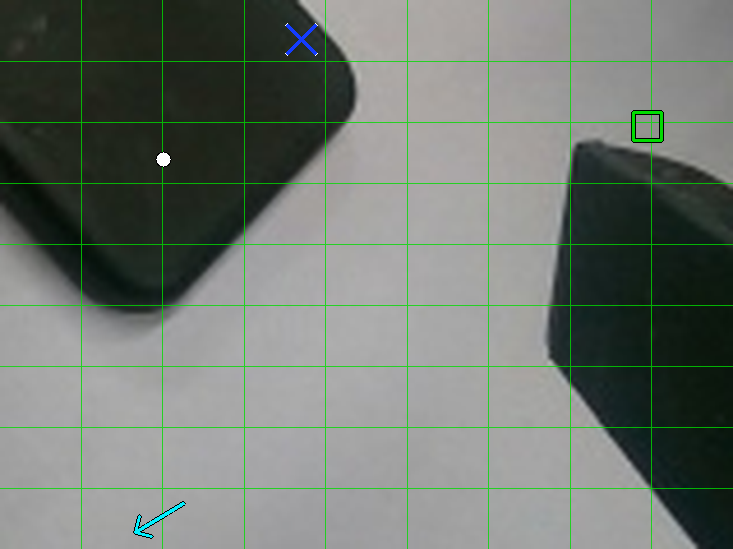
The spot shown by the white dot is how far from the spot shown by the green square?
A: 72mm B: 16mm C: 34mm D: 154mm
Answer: D
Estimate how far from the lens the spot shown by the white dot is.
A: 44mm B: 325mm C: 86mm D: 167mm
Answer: D
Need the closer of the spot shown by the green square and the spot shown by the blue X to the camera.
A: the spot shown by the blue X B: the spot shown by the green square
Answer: A
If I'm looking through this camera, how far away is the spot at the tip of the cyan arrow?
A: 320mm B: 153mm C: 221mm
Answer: B
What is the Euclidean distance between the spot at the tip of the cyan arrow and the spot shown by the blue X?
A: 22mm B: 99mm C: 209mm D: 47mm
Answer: B
